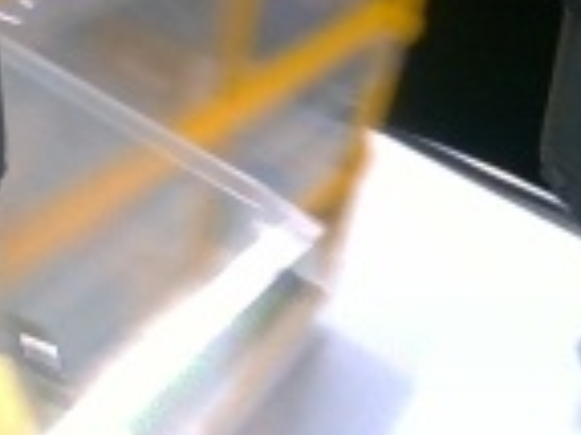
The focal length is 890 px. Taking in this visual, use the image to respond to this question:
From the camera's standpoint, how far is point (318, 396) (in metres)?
0.496

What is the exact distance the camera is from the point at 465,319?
0.570 m

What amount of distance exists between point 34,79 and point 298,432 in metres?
0.344

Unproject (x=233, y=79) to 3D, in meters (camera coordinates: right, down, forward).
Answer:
(-0.020, -0.049, 0.308)

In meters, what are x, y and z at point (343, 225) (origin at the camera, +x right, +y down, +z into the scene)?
(0.028, 0.003, 0.488)

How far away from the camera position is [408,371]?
1.724 ft

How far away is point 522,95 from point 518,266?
37.95 inches

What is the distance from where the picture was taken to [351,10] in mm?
373

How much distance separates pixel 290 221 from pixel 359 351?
39.6 centimetres

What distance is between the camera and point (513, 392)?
0.532 metres

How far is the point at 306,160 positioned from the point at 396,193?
0.258 m

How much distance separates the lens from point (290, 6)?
317 mm

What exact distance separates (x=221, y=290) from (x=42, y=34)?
103 millimetres

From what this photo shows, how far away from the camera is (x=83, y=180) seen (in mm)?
169

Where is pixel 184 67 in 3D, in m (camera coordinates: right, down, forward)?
(-0.034, -0.048, 0.276)

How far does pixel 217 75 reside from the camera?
0.976 ft

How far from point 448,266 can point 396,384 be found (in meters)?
0.117

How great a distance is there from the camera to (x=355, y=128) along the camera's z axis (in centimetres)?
43.9
